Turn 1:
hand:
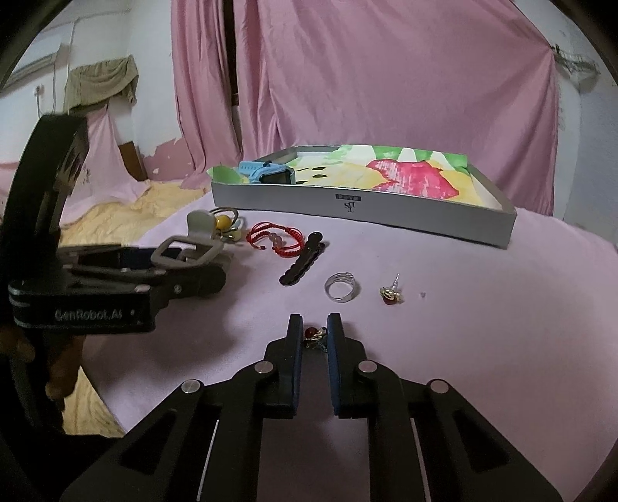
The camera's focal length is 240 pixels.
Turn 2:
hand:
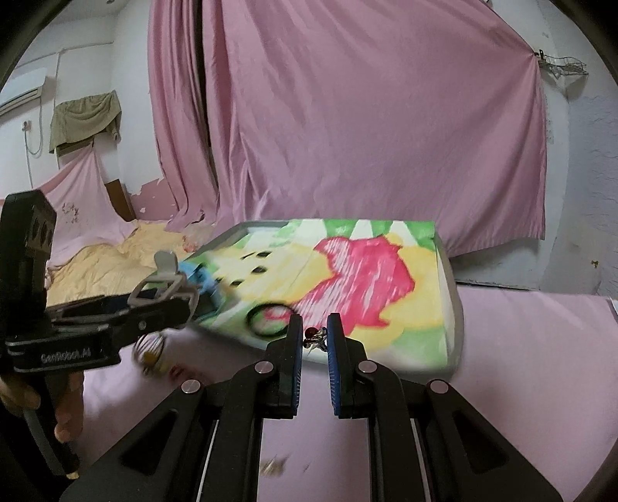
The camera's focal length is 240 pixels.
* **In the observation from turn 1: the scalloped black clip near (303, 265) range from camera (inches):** 6.9
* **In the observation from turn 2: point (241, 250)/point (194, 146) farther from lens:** point (194, 146)
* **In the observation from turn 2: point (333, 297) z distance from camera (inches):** 10.6
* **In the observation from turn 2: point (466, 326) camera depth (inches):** 7.9
